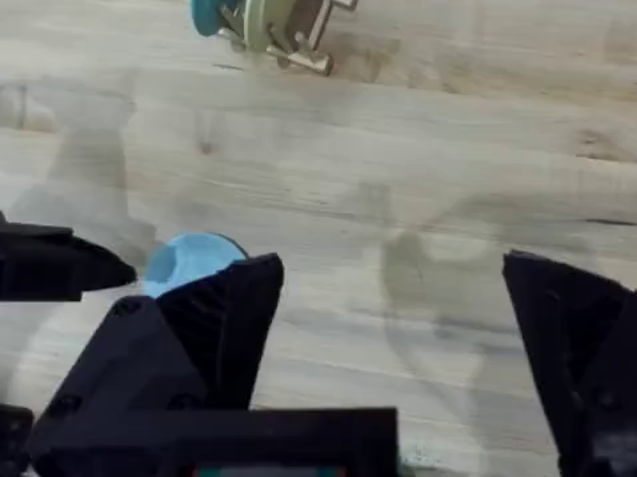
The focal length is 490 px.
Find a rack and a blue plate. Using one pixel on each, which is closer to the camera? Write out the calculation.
Rack: at (277, 17), depth ≈ 42.8 cm
Blue plate: at (185, 257), depth ≈ 49.1 cm
Depths: 42.8 < 49.1
Answer: rack
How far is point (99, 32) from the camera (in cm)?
50.0
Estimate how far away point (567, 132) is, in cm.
46.9
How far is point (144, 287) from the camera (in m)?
0.495
